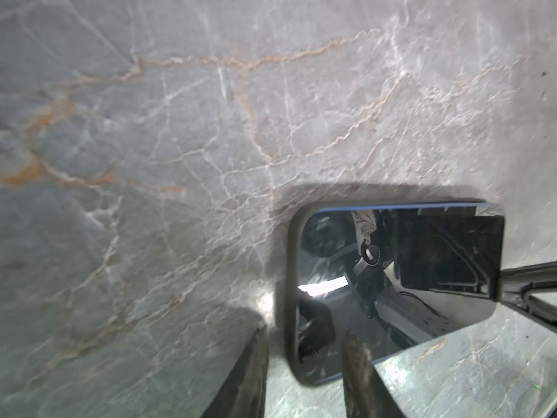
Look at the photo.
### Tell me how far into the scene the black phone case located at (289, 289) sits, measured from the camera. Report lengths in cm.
9.9

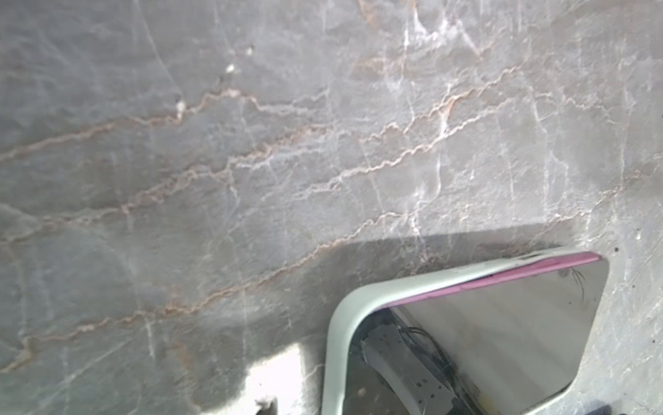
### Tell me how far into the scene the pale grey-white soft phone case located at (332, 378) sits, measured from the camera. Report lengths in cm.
11.6

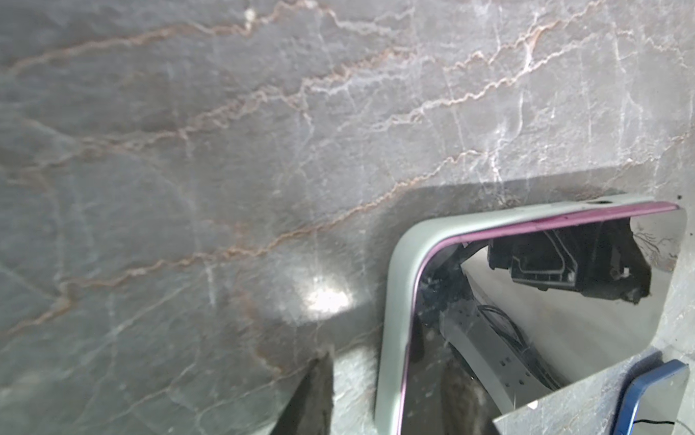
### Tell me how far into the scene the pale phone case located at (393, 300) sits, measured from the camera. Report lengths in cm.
10.3

